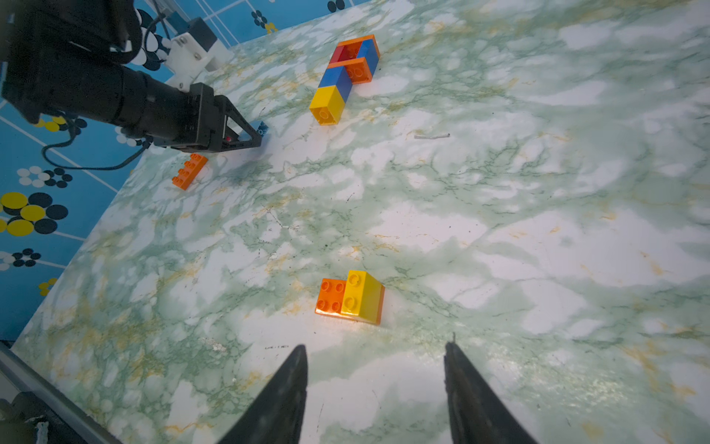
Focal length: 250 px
Input: How far from the camera would you say pixel (x=403, y=359) is (millimetres)? A rough figure will do. Just the number.
Output: 201
Input: From the camera's point of view, which is nearer: pixel (x=239, y=420) or pixel (x=301, y=287)?
Output: pixel (x=239, y=420)
Input: Q: distance between pixel (x=403, y=359) and pixel (x=583, y=308) (millimetres)? A rough figure will do. Just the number.
Output: 136
Input: Estimate how far from the lens pixel (x=576, y=301) is. Answer in millimetres. A rough figure will do. Just the number.
Output: 181
Input: the depth at pixel (x=138, y=394) (millimetres)? A rough figure will do. Just the number.
Output: 273
Input: What's the range from the camera to pixel (x=583, y=308) (millimetres)? A rough figure will do. Just the number.
Output: 178
Input: How far away from the viewer does pixel (x=638, y=270) sit (millimetres)? A rough figure will do. Just the number.
Output: 177
